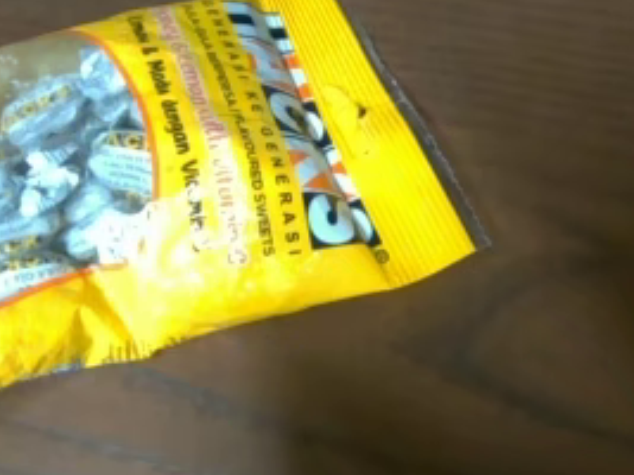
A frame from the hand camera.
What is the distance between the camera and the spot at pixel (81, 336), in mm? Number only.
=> 188
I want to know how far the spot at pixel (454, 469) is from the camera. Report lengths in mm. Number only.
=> 195
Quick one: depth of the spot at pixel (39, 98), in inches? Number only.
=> 7.7
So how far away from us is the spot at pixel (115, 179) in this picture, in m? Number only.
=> 0.188
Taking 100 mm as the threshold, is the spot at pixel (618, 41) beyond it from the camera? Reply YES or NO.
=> YES
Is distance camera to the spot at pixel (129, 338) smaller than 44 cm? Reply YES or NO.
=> YES
